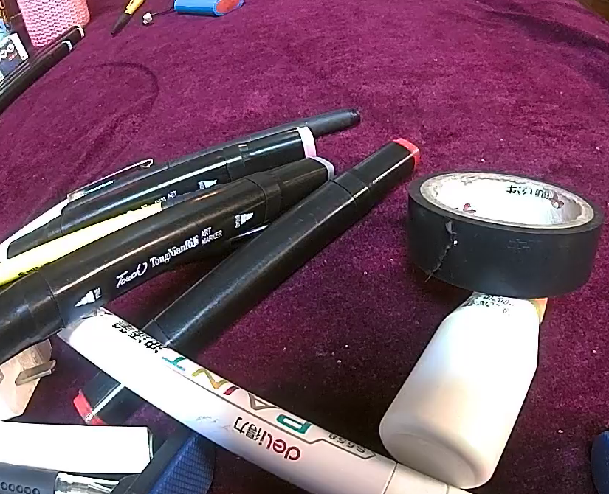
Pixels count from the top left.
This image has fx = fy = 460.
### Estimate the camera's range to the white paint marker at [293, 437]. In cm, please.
9.0

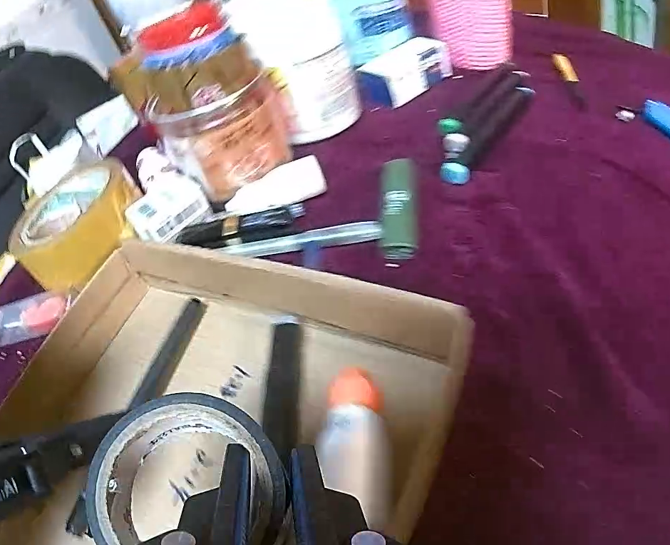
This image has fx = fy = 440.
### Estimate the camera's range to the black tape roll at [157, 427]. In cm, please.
12.7

